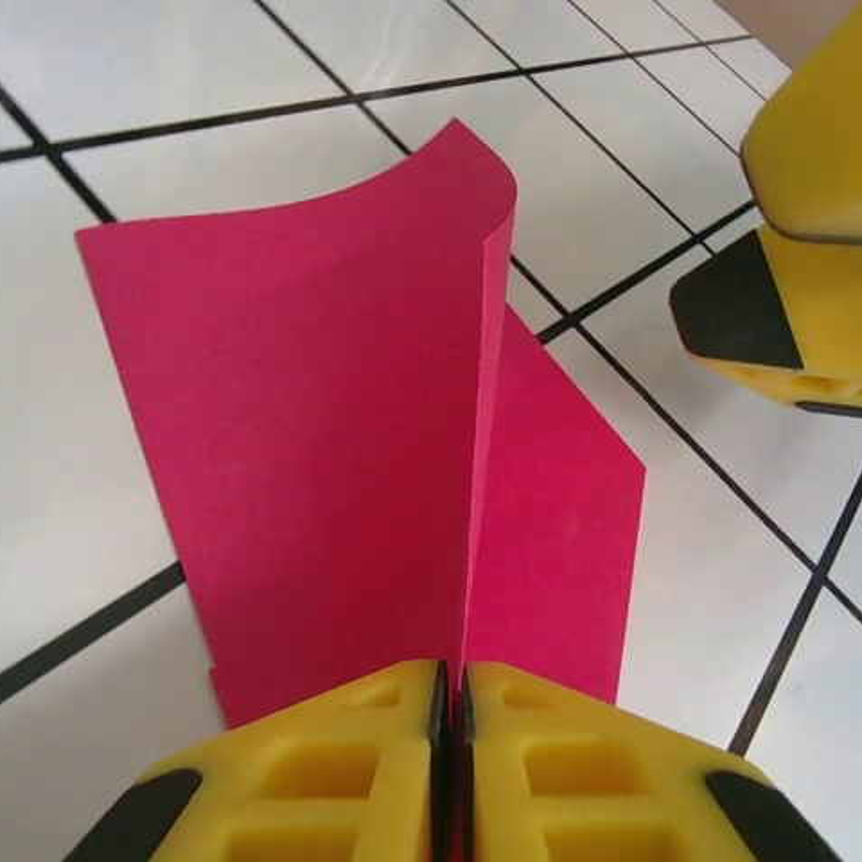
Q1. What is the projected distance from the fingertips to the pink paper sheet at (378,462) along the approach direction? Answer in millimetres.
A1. approximately 63 mm

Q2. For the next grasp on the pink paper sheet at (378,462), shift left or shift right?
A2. left

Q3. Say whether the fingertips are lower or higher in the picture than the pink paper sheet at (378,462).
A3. lower

